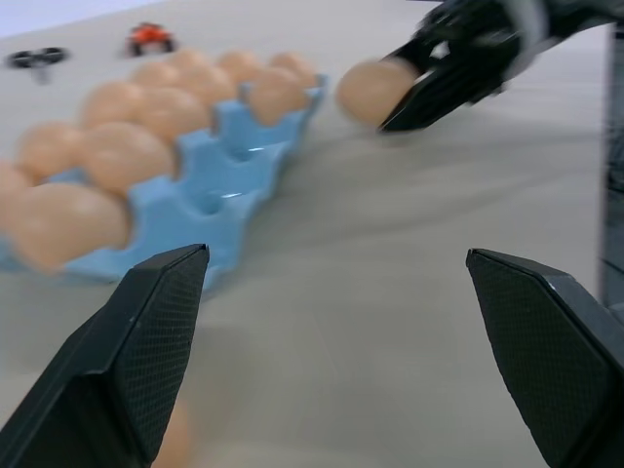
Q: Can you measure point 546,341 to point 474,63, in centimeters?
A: 22.8 centimeters
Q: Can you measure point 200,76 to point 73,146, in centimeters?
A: 10.6 centimeters
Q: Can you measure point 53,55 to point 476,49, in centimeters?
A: 53.0 centimeters
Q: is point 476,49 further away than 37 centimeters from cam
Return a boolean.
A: false
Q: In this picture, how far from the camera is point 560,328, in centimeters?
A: 6.6 centimeters
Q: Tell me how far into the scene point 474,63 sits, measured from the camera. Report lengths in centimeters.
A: 24.6 centimeters
